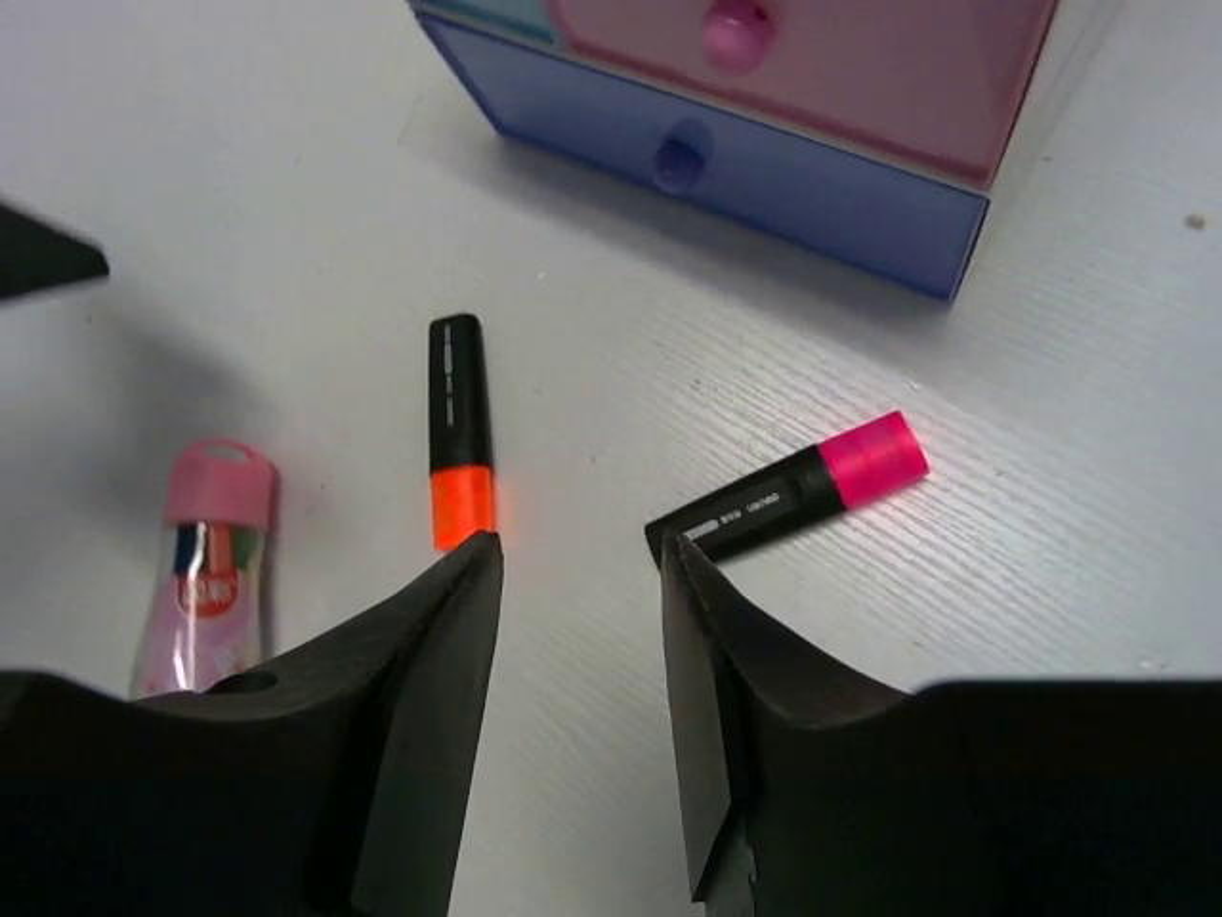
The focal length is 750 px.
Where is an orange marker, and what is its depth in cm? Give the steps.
Pixel: (455, 430)
Edges: (430, 433), (489, 430)
Apparent span = √((489 − 430)² + (433 − 430)²) = 59 px
Real span ≈ 2.6 cm
Depth = focal length × real span ÷ apparent span = 750 × 2.6 ÷ 59 = 33.1 cm
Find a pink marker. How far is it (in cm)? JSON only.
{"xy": [793, 497], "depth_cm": 27.2}
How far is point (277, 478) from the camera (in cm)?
36.1
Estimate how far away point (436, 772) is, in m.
0.097
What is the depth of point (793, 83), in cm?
21.7
